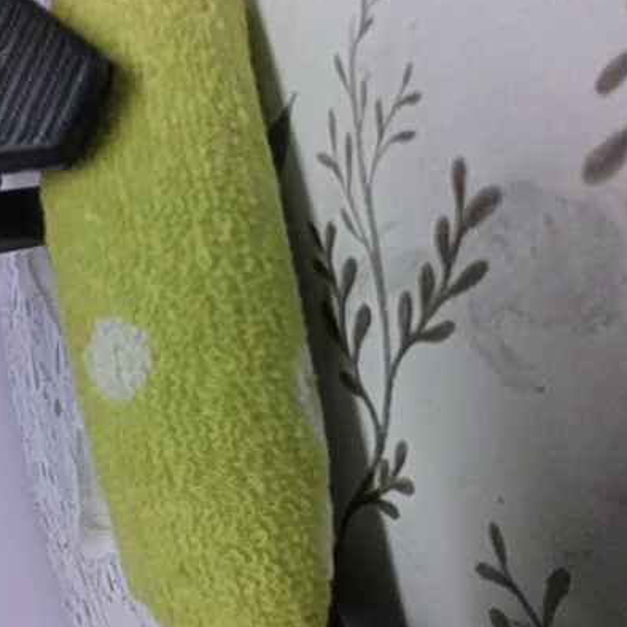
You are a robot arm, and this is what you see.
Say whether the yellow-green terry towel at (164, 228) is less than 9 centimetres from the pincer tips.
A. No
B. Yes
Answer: B
